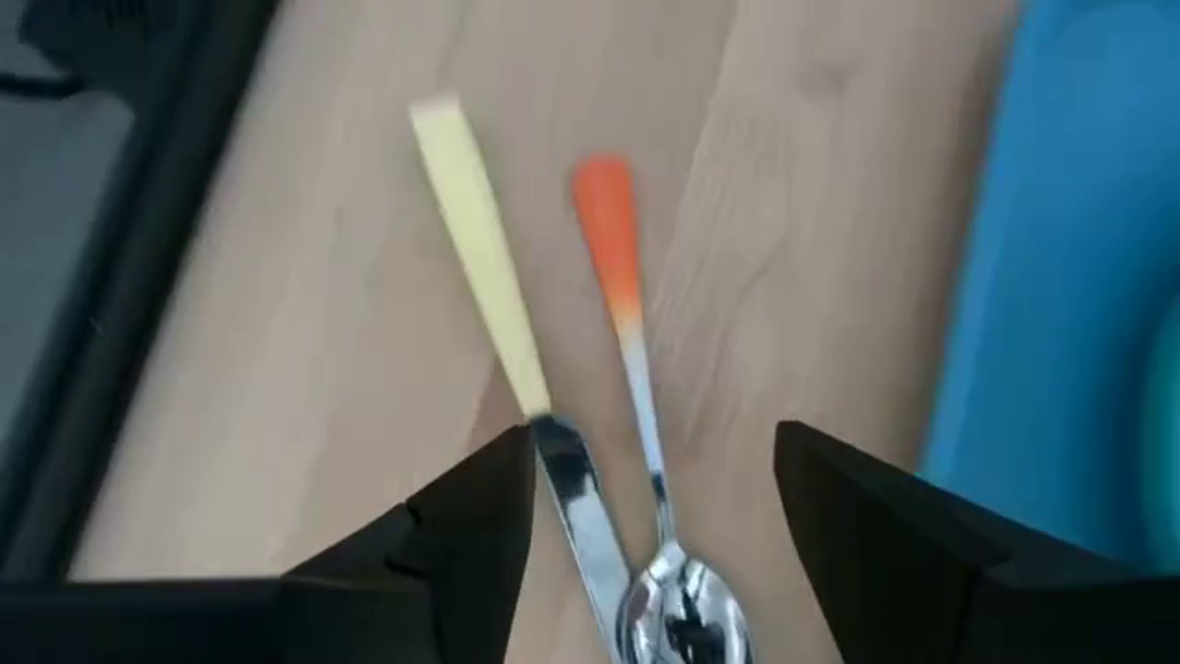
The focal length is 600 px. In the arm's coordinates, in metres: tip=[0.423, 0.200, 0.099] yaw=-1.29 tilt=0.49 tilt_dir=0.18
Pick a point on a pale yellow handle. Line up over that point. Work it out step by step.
Pale yellow handle: at (476, 249)
Spot straight below the gripper: (612, 435)
Gap right in the image ≈ -0.046 m
Gap up in the image ≈ 0.062 m
Image right, in the arm's axes = (cos(yaw), sin(yaw)) = (cos(-1.29), sin(-1.29)) = (0.277, -0.961)
Image up, in the arm's axes = (-sin(yaw), cos(yaw)) = (0.961, 0.277)
Move = gap right × image right + gap up × image up = -0.046 × (0.277, -0.961) + 0.062 × (0.961, 0.277) = (0.047, 0.061) m
Goal = tip + move = (0.423, 0.200) + (0.047, 0.061) = (0.470, 0.261) m
Length of the move = √(0.047² + 0.061²) = 0.077 m
Lined up before the move (within 0.02 m)? 0.077 ≥ 0.02, so no
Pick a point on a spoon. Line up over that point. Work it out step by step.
Spoon: at (635, 386)
Spot straight below the gripper: (612, 435)
Gap right in the image ≈ 0.008 m
Gap up in the image ≈ 0.016 m
Image right, in the arm's axes = (cos(yaw), sin(yaw)) = (cos(-1.29), sin(-1.29)) = (0.277, -0.961)
Image up, in the arm's axes = (-sin(yaw), cos(yaw)) = (0.961, 0.277)
Move = gap right × image right + gap up × image up = 0.008 × (0.277, -0.961) + 0.016 × (0.961, 0.277) = (0.018, -0.003) m
Goal = tip + move = (0.423, 0.200) + (0.018, -0.003) = (0.441, 0.197) m
Length of the move = √(0.018² + (-0.003)²) = 0.018 m
Lined up before the move (within 0.02 m)? 0.018 < 0.02, so yes
